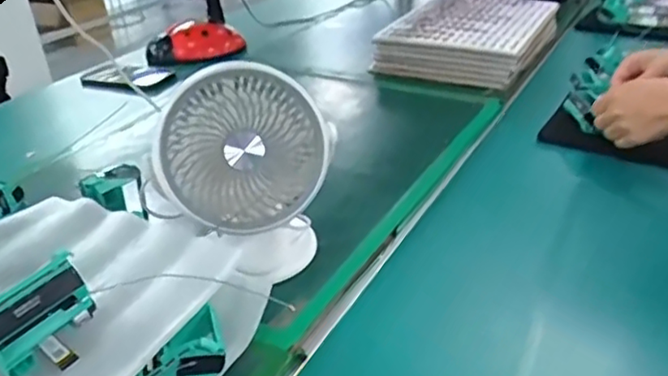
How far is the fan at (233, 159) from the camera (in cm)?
56.5
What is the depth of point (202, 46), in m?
1.19
